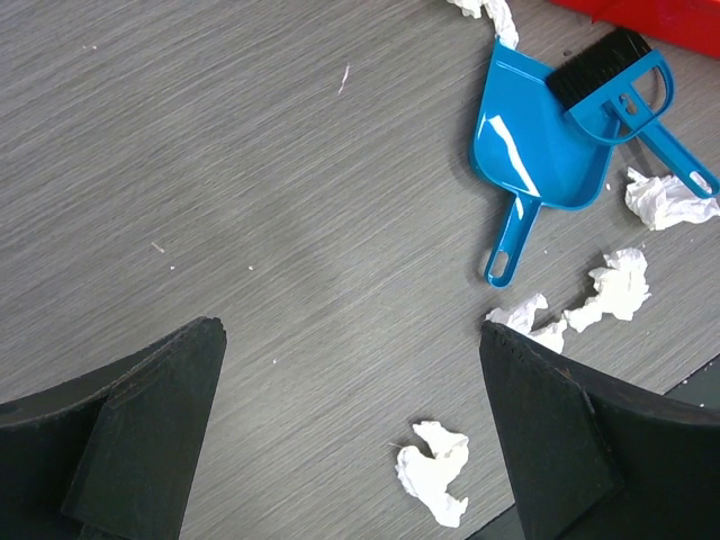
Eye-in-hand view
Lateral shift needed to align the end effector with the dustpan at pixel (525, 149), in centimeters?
right by 13.9 cm
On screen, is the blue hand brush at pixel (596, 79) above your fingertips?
yes
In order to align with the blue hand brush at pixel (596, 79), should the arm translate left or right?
right
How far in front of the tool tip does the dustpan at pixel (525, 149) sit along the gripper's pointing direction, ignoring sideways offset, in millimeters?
223 mm
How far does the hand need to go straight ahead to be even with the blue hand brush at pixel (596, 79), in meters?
0.266 m
